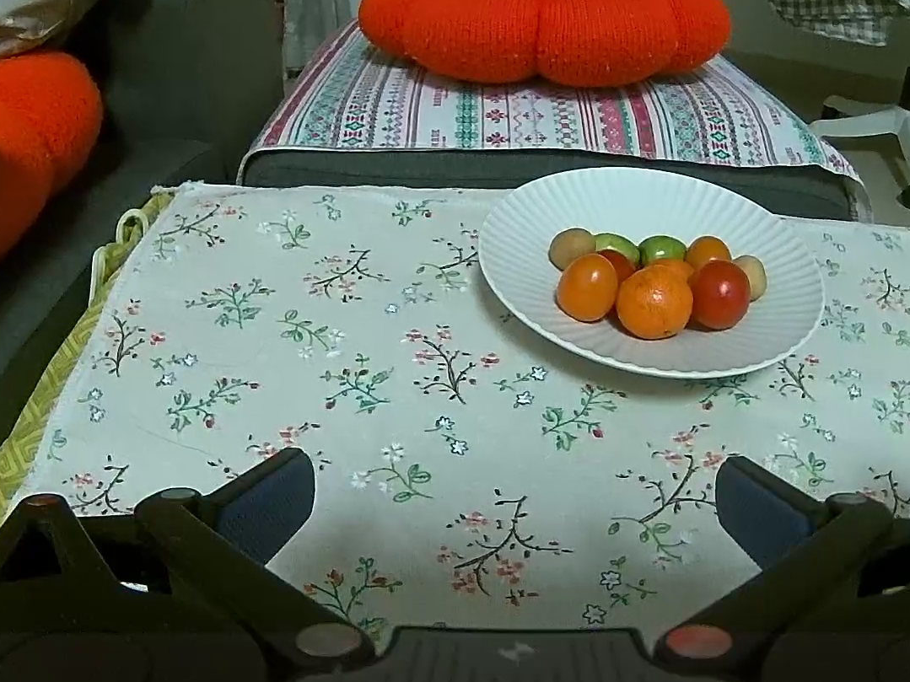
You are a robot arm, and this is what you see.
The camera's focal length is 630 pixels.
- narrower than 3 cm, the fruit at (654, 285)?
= No.
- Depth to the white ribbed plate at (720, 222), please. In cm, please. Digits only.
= 43
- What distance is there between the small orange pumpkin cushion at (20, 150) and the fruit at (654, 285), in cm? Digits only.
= 42
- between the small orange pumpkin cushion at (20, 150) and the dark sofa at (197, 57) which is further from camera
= dark sofa
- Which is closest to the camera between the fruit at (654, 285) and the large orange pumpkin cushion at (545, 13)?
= fruit
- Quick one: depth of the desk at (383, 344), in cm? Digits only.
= 36
